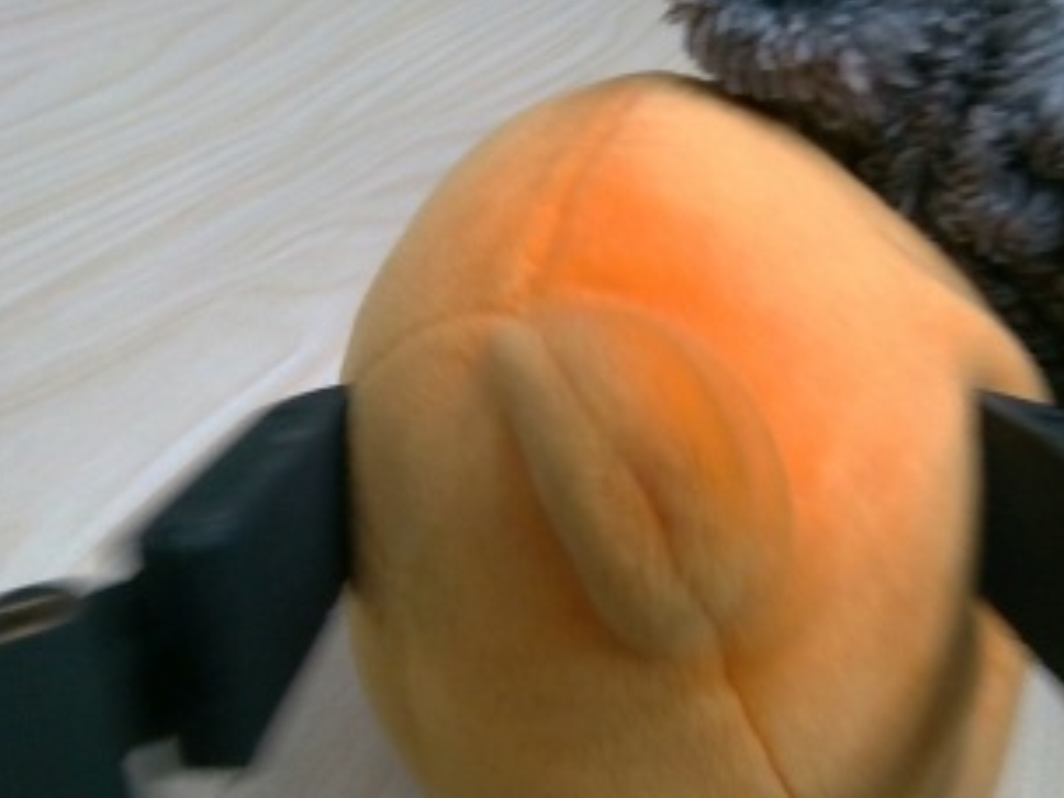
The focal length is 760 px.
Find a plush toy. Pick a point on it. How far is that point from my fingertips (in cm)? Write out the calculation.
Where the fingertips would meet: at (657, 421), depth ≈ 11.2 cm
Plush toy: at (670, 484), depth ≈ 6.8 cm
Ahead = object depth - fingertip depth = 6.8 - 11.2 = -4.4 cm
Right of the fingertips ≈ -0.3 cm
Down from the fingertips ≈ 0.3 cm
Total distance = sqrt(ahead^2 + right^2 + down^2) = sqrt((-4.4)^2 + (-0.3)^2 + 0.3^2) = 4.4 cm
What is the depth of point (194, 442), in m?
0.169
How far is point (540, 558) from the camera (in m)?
0.072
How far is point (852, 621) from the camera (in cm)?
7.4
